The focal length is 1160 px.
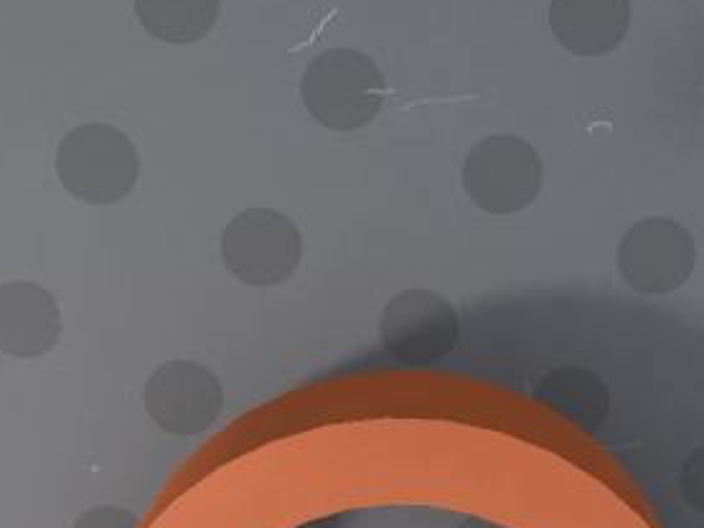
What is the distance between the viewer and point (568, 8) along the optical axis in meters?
0.19

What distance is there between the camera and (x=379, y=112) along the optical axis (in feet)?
0.64

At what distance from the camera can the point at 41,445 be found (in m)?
0.21

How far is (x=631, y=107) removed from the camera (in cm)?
19.1

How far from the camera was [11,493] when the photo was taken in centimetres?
21.3

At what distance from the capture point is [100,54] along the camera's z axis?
0.20 m
